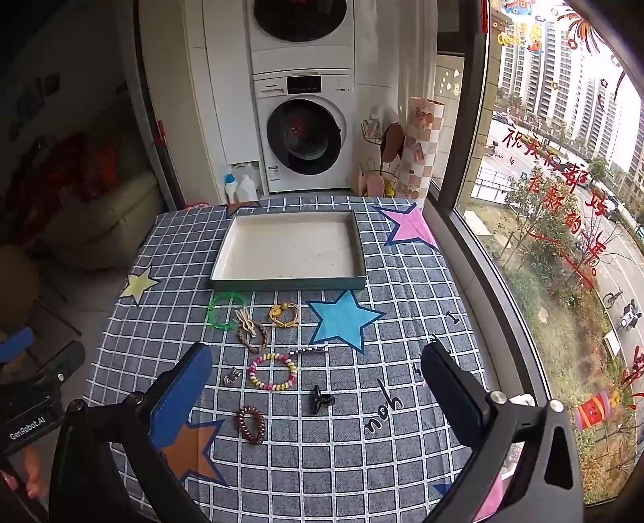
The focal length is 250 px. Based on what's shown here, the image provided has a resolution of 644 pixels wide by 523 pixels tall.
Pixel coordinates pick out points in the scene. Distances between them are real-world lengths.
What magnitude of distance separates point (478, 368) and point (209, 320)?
479mm

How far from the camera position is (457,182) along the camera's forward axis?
1.126 metres

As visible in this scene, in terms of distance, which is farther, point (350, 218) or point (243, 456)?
point (350, 218)

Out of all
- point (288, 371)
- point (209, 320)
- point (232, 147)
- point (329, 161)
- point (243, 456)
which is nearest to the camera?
point (243, 456)

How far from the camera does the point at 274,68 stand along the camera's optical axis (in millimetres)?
1026

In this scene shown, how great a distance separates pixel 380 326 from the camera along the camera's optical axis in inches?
15.73

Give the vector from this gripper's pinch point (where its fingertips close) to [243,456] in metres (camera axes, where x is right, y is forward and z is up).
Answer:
(-0.101, 0.135, -0.216)

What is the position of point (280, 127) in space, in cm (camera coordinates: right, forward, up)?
(-20.9, 128.3, 87.7)

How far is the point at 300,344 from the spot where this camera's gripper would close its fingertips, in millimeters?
268

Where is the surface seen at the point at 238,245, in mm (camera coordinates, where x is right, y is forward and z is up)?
(-176, 544, 66)

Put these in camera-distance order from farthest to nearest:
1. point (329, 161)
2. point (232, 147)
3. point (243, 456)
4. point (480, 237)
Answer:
point (232, 147), point (329, 161), point (480, 237), point (243, 456)

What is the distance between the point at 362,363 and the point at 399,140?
1212mm

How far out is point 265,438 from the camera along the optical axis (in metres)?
0.285

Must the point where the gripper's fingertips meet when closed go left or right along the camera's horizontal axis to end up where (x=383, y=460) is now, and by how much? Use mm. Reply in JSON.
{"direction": "right", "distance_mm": 92}

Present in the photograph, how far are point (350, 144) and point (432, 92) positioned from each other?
0.640m

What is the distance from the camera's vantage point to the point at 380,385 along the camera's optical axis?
333 millimetres

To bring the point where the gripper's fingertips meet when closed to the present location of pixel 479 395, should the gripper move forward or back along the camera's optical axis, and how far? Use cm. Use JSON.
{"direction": "back", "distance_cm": 6.4}

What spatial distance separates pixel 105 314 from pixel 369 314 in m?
1.476

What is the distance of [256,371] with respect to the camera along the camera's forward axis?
0.355m

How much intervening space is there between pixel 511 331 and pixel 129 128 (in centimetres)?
231.6

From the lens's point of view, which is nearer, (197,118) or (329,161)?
(197,118)

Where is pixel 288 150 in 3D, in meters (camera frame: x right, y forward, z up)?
(-0.167, 1.399, 0.771)

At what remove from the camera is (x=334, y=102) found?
1206mm

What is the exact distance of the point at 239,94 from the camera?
3.752ft

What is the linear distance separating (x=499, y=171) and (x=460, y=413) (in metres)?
1.241

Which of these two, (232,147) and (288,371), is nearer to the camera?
(288,371)

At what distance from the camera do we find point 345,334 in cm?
39.3
